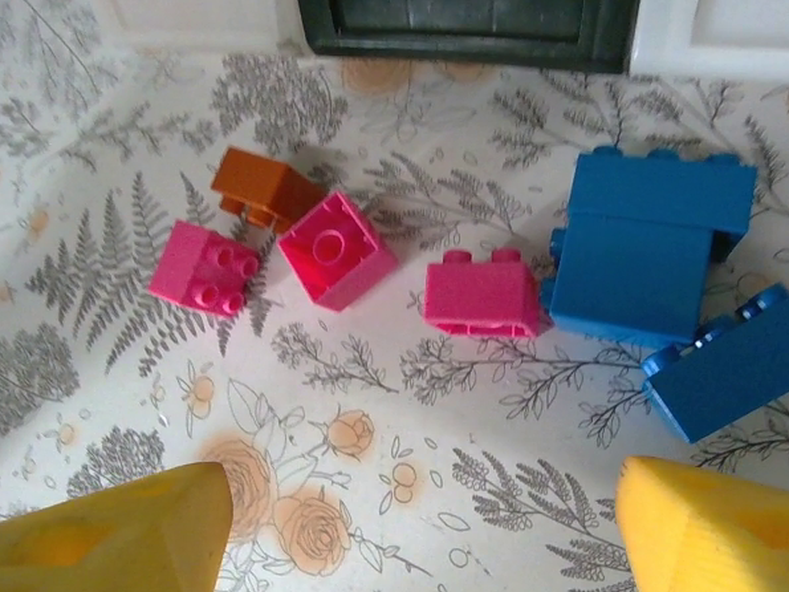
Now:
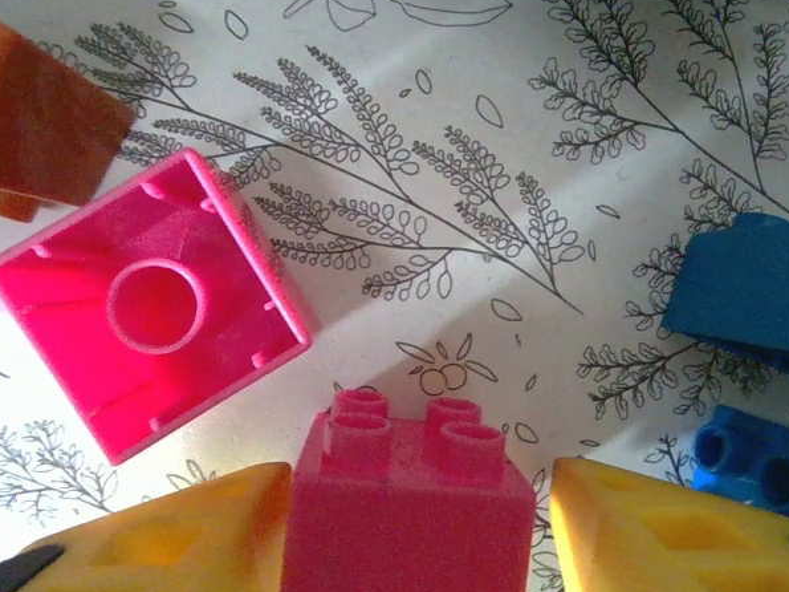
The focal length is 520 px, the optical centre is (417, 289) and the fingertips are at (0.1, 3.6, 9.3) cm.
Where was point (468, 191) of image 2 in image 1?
[464, 195]
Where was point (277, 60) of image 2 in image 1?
[379, 161]
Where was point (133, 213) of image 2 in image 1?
[320, 216]
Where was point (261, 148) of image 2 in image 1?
[374, 197]
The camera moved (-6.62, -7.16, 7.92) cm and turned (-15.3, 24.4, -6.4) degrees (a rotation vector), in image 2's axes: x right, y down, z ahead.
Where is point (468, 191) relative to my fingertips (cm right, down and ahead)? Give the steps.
In image 1: (464, 195)
Lens distortion: small
Without the rotation = (464, 195) rotated by (15.3, -24.4, 6.4) degrees = (249, 22)
Disparity in x = 249 − 468 = -219 px
Pixels from centre = 249 − 417 = -168 px
Depth = (focal length × move right − pixels from centre × move ahead) / disparity = (520 × (-6.62) − (-168) × 7.92) / (-219) = (-3442.4 − (-1330.56)) / (-219) = -2111.84 / (-219) = 9.6 cm
Right of the camera = (x − centre x) × depth / focal length = (468 − 417) × 9.6 / 520 = 0.9 cm
Down from the camera = (y − centre y) × depth / focal length = (191 − 289) × 9.6 / 520 = -1.8 cm
Offset = (right, down, depth) − fingertips = (0.9, -1.8, 9.6) − (0.1, 3.6, 9.3) = (0.8, -5.4, 0.3) cm
Would closing now pinch that exact spot? no
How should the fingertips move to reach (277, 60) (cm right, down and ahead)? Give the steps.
In image 1: (379, 161)
Lens distortion: small
Without the rotation = (379, 161) rotated by (15.3, -24.4, 6.4) degrees = (141, -53)
Disparity in x = 141 − 277 = -136 px
Pixels from centre = 141 − 417 = -276 px
Depth = (focal length × move right − pixels from centre × move ahead) / disparity = (520 × (-6.62) − (-276) × 7.92) / (-136) = (-3442.4 − (-2185.92)) / (-136) = -1256.48 / (-136) = 9.2 cm
Right of the camera = (x − centre x) × depth / focal length = (277 − 417) × 9.2 / 520 = -2.5 cm
Down from the camera = (y − centre y) × depth / focal length = (60 − 289) × 9.2 / 520 = -4.1 cm
Offset = (right, down, depth) − fingertips = (-2.5, -4.1, 9.2) − (0.1, 3.6, 9.3) = (-2.6, -7.7, -0.1) cm
Would closing now pinch that exact spot? no
